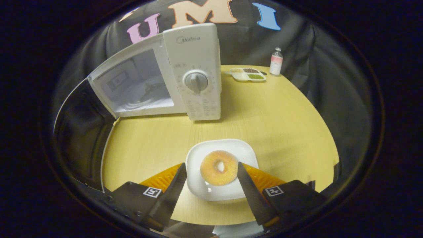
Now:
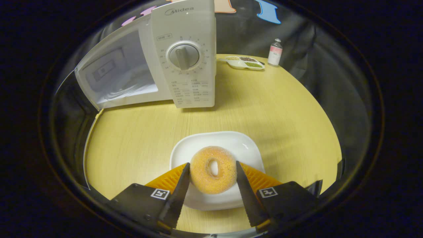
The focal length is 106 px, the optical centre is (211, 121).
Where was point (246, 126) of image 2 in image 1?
[246, 134]
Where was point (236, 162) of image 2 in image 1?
[239, 162]
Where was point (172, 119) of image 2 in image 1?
[186, 129]
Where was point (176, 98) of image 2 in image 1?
[190, 112]
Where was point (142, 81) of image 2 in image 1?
[158, 95]
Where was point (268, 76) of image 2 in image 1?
[270, 87]
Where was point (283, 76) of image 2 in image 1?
[284, 85]
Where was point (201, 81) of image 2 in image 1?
[209, 100]
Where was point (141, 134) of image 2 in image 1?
[160, 140]
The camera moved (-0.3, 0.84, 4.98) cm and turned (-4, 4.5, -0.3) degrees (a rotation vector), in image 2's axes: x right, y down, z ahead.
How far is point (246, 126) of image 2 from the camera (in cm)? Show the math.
Match in image 1: (246, 134)
Lens distortion: small
Without the rotation = (246, 134) rotated by (4, -4.5, 0.3) degrees = (237, 126)
Disparity in x = 237 - 246 = -9 px, too small to triangulate
Depth ≈ 18.9 cm
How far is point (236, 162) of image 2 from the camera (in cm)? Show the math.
Match in image 1: (239, 162)
Lens distortion: too large to triangulate
Depth ≈ 13.9 cm
